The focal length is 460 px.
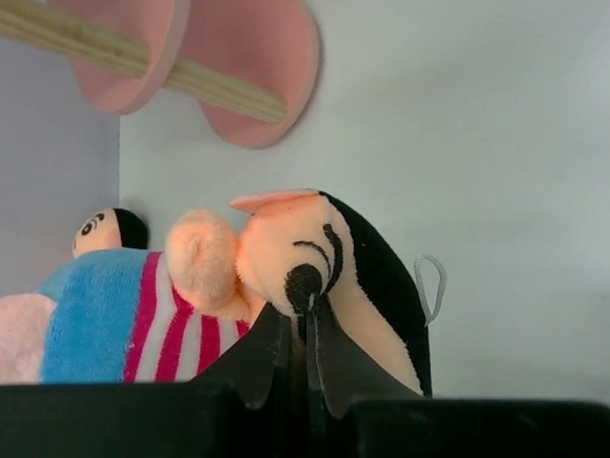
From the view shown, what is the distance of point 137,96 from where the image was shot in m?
0.381

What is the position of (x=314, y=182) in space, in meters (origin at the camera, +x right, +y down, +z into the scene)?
(0.011, -0.050, 0.500)

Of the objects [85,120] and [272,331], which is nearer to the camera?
[272,331]

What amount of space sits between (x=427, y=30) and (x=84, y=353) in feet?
1.324

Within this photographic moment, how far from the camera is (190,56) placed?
0.608m

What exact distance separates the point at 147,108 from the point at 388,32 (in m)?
0.427

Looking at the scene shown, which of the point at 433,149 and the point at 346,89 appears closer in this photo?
the point at 433,149

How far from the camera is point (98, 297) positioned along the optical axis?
0.145 metres

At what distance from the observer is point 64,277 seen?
149mm

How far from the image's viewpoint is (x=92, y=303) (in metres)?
0.145

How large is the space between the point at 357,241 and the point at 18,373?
0.115 meters

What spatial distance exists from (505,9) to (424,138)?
119 mm

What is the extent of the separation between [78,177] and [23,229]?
0.388 feet

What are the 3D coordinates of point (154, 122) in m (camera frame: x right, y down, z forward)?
(-0.233, -0.163, 0.702)

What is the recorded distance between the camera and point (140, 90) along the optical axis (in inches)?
14.79

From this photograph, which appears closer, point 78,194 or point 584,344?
point 584,344

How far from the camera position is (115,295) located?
0.479 feet

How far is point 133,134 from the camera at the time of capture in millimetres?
743

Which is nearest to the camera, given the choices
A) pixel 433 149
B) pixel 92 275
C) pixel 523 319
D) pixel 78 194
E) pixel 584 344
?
pixel 92 275

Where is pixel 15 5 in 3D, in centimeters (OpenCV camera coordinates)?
(-18.4, -14.2, 28.9)

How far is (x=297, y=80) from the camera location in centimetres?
48.9

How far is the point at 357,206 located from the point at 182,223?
1.103 ft

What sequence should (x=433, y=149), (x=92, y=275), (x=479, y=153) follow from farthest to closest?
(x=433, y=149) → (x=479, y=153) → (x=92, y=275)
